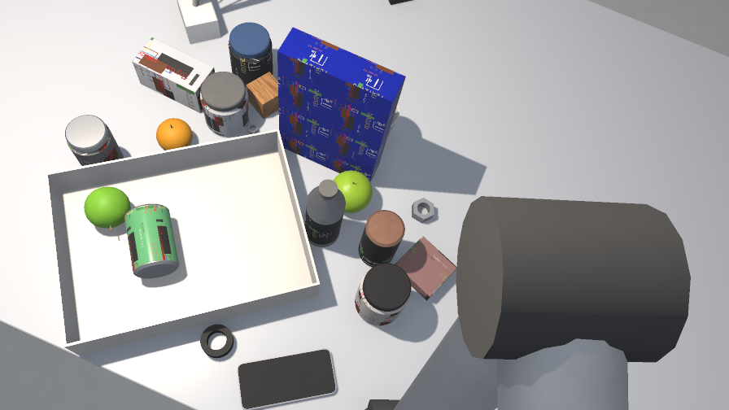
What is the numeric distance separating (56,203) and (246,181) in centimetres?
32.3

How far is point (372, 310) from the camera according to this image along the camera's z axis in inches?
39.19

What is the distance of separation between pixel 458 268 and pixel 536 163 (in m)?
0.889

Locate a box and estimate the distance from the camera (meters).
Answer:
[425, 268], 1.099 meters

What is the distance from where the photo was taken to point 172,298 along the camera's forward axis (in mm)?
1053

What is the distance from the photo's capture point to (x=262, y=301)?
1015 millimetres

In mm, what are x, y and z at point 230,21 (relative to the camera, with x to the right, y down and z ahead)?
(-281, -385, 1293)

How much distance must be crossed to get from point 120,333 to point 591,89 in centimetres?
104.5

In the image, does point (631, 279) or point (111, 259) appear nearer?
point (631, 279)

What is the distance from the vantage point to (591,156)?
1.265 meters

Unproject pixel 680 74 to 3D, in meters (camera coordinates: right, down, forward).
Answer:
(0.705, -0.291, 1.377)

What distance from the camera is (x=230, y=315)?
103.9 centimetres

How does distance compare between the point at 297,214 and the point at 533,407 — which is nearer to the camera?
the point at 533,407

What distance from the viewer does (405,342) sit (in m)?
1.072

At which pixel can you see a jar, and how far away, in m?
[91,141], 1.021 m

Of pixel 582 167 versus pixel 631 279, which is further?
pixel 582 167

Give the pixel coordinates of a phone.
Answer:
(285, 379)

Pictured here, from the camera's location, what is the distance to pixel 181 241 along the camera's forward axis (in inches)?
43.05

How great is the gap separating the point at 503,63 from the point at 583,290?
108.0 cm

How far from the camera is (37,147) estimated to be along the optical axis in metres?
1.134
